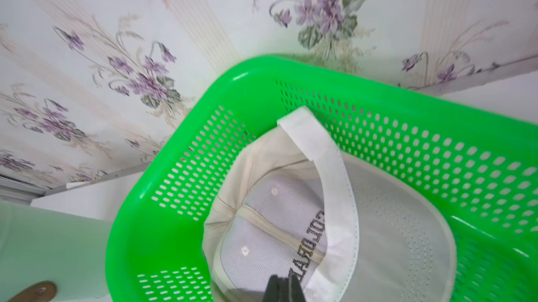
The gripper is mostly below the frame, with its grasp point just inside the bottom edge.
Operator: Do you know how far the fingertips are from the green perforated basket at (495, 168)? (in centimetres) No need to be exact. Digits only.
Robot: 16
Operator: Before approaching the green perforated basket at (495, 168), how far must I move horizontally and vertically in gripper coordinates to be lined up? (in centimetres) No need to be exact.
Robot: 14 right and 2 up
